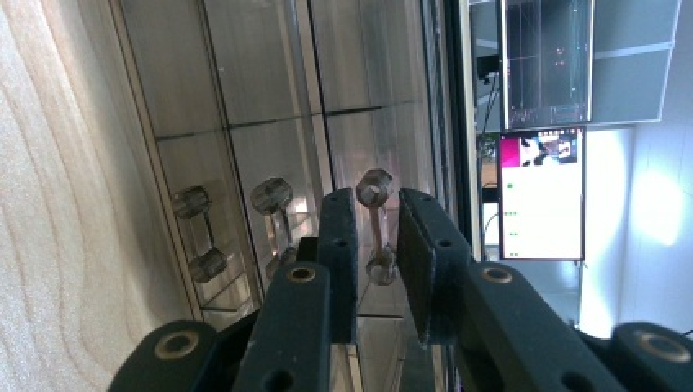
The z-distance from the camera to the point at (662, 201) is 9.0 ft.
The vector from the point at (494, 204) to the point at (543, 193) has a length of 0.9 ft.
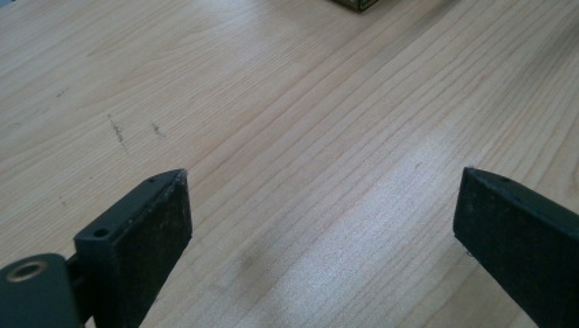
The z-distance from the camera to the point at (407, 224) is 0.4 ft.
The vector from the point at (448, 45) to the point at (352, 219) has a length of 0.4 ft.
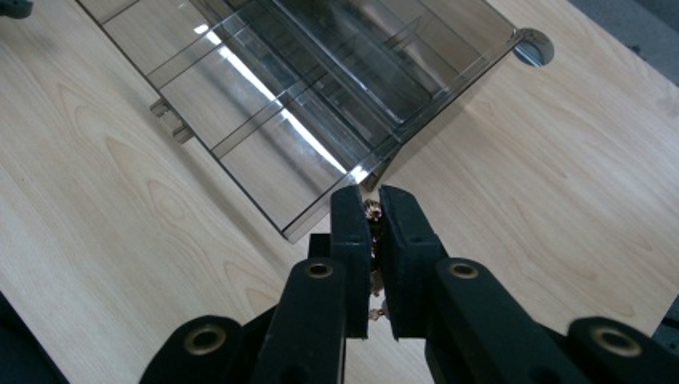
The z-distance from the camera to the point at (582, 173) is 1.1 ft.
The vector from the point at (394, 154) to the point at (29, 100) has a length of 1.1 ft.
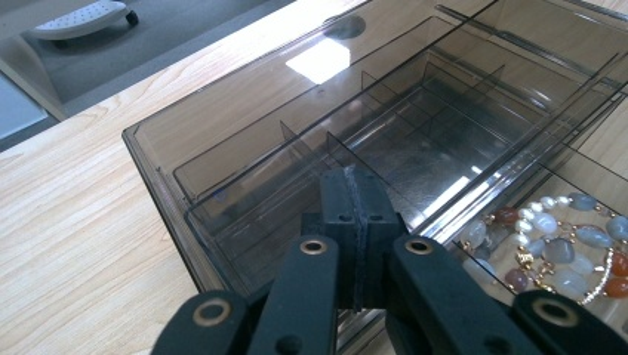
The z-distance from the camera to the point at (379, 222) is 0.3 ft.
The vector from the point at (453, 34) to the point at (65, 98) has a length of 4.9 ft.
